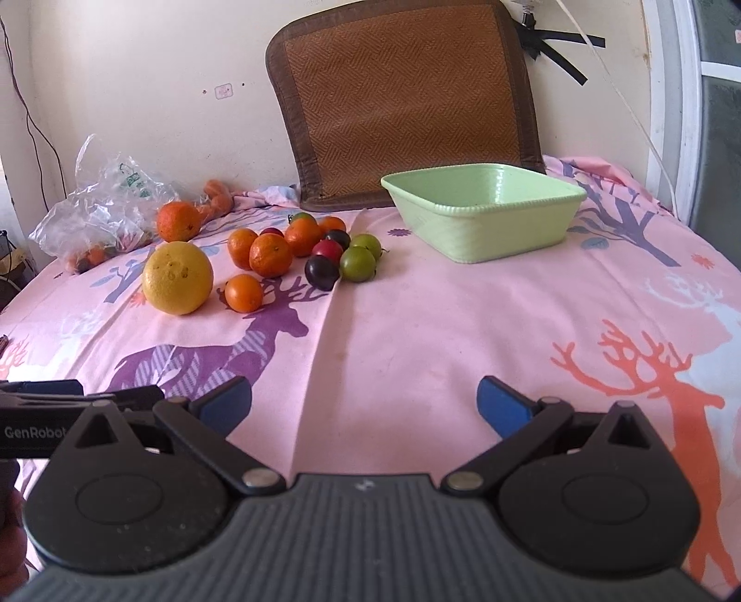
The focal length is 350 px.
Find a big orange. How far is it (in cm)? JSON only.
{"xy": [271, 258], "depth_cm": 28.8}
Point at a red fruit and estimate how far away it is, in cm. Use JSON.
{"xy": [325, 247], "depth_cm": 29.2}
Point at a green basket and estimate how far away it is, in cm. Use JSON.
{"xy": [480, 212], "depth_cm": 23.3}
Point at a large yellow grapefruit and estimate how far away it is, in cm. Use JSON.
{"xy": [178, 272], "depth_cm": 24.8}
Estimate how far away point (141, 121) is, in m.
0.51
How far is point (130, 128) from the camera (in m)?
0.52
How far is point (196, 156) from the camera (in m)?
0.55
